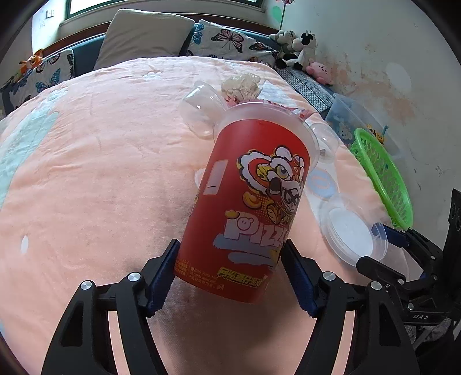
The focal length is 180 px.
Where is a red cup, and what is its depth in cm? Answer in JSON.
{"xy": [264, 153], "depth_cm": 9.4}
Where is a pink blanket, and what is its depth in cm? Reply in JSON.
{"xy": [96, 199], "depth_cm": 12.9}
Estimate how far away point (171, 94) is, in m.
0.233
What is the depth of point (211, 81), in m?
0.281
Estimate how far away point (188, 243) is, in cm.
9.2
